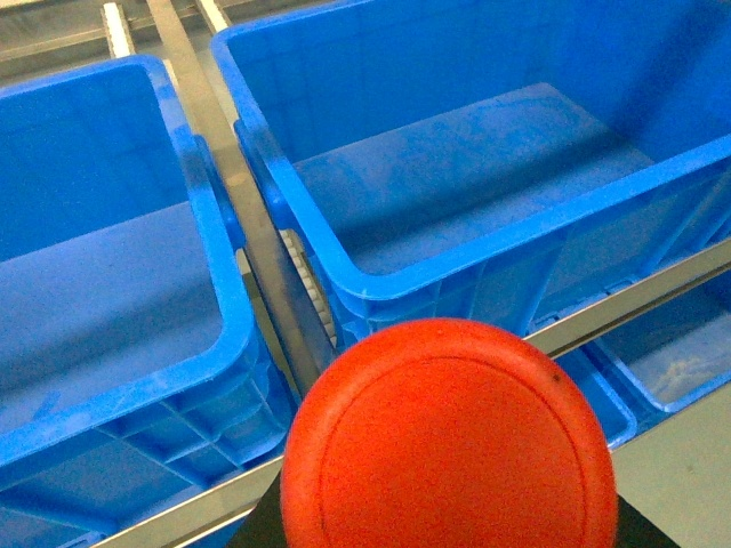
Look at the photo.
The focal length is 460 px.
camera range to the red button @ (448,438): 70 millimetres
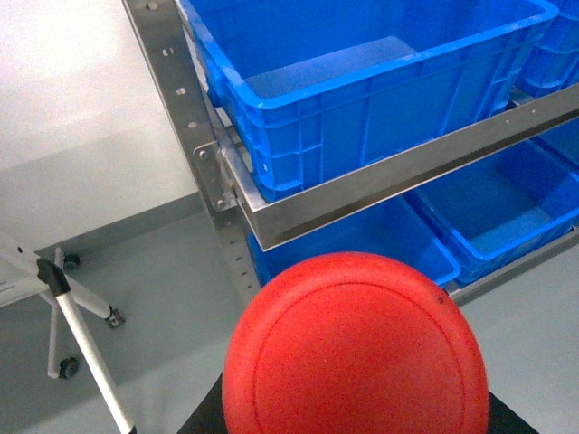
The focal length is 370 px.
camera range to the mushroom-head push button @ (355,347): 75 millimetres
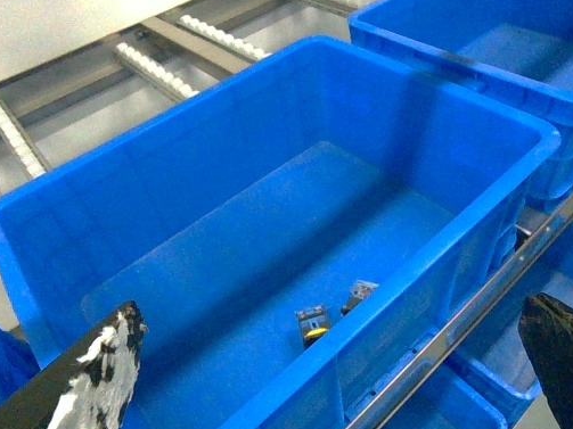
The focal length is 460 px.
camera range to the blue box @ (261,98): 555 millimetres
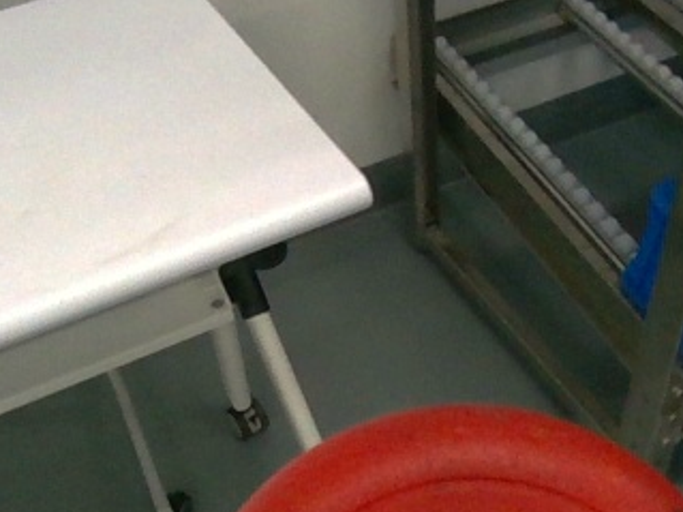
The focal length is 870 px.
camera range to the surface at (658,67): 1436 millimetres
